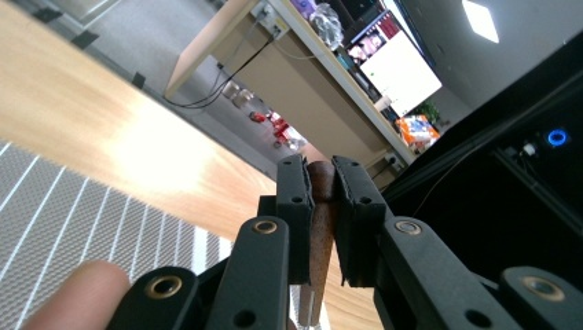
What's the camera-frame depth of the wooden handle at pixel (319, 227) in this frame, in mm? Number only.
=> 95
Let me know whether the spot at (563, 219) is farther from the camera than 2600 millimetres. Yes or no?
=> No.
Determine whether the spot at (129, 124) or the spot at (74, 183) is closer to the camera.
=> spot at (74, 183)
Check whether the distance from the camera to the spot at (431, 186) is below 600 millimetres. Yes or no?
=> No.
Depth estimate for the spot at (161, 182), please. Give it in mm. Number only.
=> 220
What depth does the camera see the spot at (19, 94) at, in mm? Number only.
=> 175
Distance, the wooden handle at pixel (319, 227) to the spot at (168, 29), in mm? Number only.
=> 2249
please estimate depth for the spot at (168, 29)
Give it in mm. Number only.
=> 1972
